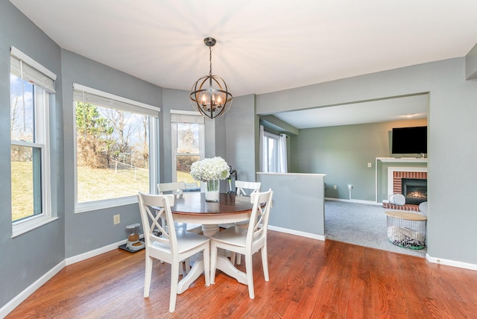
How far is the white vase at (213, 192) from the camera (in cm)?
227.7
